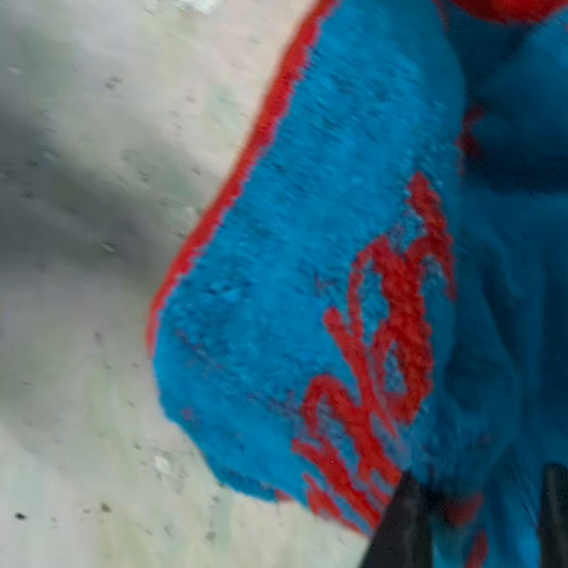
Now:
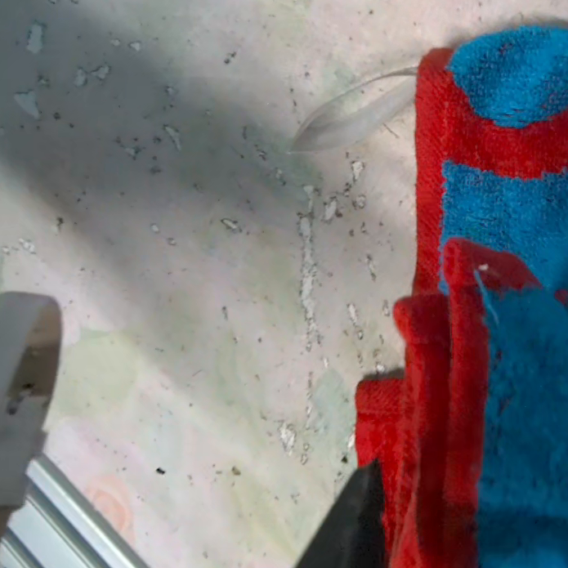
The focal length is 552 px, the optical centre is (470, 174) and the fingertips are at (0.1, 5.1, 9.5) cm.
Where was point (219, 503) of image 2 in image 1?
[85, 544]
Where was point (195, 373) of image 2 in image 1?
[64, 405]
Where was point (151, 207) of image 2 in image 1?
[20, 233]
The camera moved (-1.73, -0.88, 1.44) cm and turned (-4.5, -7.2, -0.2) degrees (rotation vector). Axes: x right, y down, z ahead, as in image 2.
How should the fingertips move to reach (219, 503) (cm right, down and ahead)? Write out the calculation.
Same point in image 1: (85, 544)
Lens distortion: small
With the camera's turn undone = (85, 544) rotated by (4.5, 7.2, 0.2) degrees = (193, 460)
Disparity in y = 460 - 503 = -43 px
Pixels from centre = 460 - 174 = 286 px
Depth = (focal length * move down - pixels from centre * move ahead) / disparity = (552 * (-0.88) - 286 * 1.44) / (-43) = (-485.76 - 411.84) / (-43) = -897.6 / (-43) = 20.9 cm
Right of the camera ≈ -9.6 cm
Down from the camera ≈ 11.6 cm
Offset = (right, down, depth) - fingertips = (-9.6, 11.6, 20.9) - (0.1, 5.1, 9.5) = (-9.7, 6.5, 11.4) cm
If I closed now, would that point be between the fingertips? no
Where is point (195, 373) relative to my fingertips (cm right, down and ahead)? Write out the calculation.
Same point in image 1: (64, 405)
Lens distortion: small
With the camera's turn undone = (64, 405) rotated by (4.5, 7.2, 0.2) degrees = (171, 339)
Disparity in y = 339 - 373 = -34 px
Pixels from centre = 339 - 174 = 165 px
Depth = (focal length * move down - pixels from centre * move ahead) / disparity = (552 * (-0.88) - 165 * 1.44) / (-34) = (-485.76 - 237.6) / (-34) = -723.36 / (-34) = 21.3 cm
Right of the camera ≈ -10.7 cm
Down from the camera ≈ 7.2 cm
Offset = (right, down, depth) - fingertips = (-10.7, 7.2, 21.3) - (0.1, 5.1, 9.5) = (-10.8, 2.1, 11.8) cm
If I closed now, would that point be between the fingertips? no
